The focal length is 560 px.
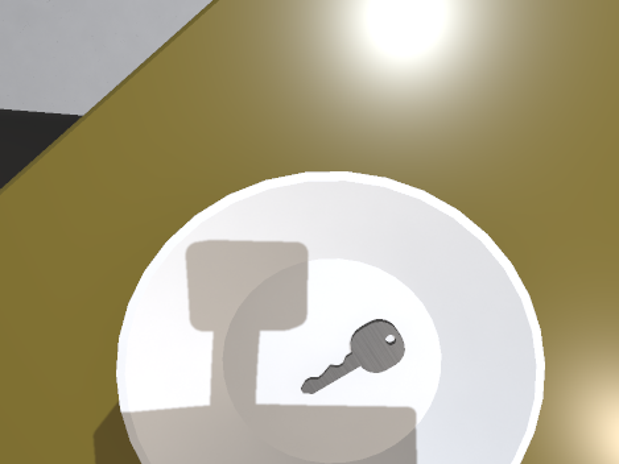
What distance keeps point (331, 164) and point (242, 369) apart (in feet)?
0.278

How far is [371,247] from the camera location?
0.657ft

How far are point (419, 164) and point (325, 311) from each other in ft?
0.210

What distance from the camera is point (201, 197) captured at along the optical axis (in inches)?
8.21

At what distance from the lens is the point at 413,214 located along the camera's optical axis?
186 mm

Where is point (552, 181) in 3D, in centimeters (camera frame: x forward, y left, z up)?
(20.1, -8.8, 1.8)

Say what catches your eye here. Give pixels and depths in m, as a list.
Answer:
- key (363,355): 0.208 m
- plate (296,317): 0.210 m

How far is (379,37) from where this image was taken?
0.643 feet

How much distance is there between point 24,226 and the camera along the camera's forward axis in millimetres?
214

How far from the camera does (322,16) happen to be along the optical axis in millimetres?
196

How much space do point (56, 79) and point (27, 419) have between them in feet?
3.106

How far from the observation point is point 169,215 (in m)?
0.210

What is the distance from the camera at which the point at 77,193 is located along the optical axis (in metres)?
0.211

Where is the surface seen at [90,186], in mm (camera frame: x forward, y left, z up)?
(210, 79, 16)
